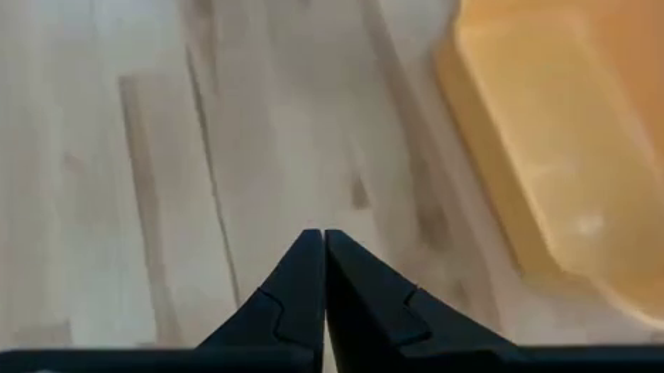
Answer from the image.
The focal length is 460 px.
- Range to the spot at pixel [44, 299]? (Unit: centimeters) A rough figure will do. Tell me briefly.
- Measured from the camera, the spot at pixel [44, 299] is 23 centimeters away.
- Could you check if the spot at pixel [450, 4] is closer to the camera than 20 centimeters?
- No.
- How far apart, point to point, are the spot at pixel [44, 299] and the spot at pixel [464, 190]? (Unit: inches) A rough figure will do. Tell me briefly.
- From the spot at pixel [44, 299] to the spot at pixel [464, 190] it is 10 inches.
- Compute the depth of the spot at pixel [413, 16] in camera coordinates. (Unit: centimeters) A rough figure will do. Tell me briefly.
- The estimated depth of the spot at pixel [413, 16] from the camera is 31 centimeters.
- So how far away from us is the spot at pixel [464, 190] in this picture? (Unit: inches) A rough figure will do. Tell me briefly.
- The estimated depth of the spot at pixel [464, 190] from the camera is 11 inches.
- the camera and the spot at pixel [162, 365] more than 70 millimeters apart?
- No.
